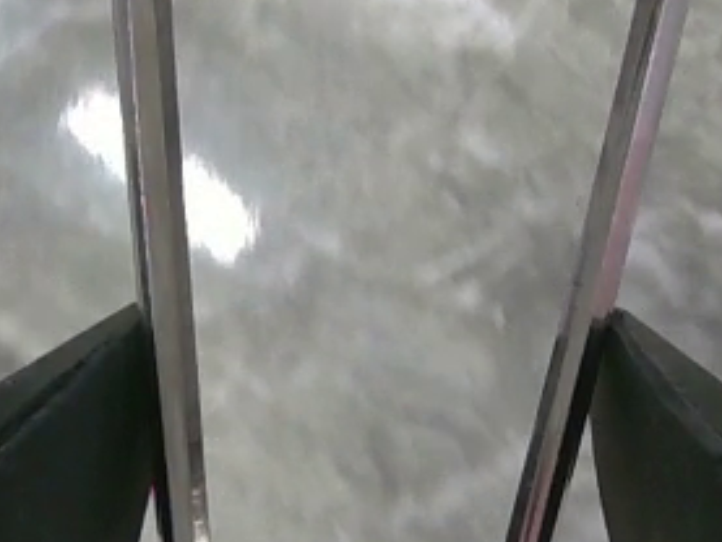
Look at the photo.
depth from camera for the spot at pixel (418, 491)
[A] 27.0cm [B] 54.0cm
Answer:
A
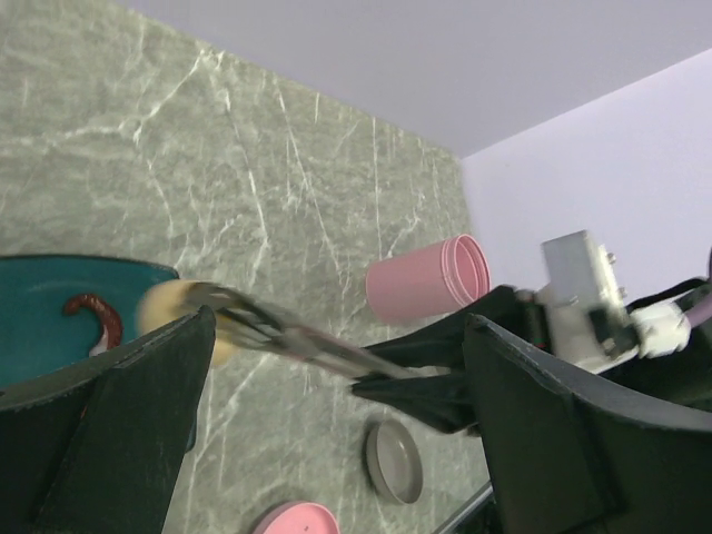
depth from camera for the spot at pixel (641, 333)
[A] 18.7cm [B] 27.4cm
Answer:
A
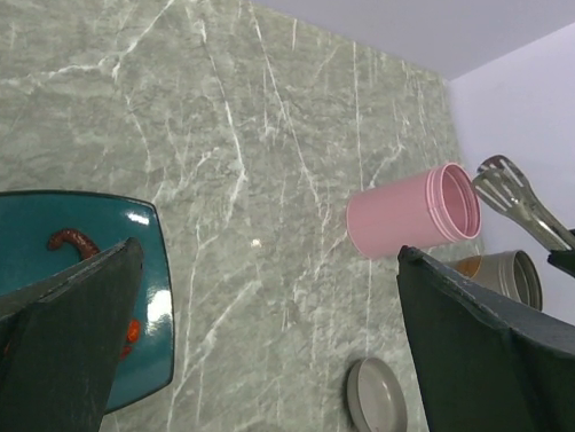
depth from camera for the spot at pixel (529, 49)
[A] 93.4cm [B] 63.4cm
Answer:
A
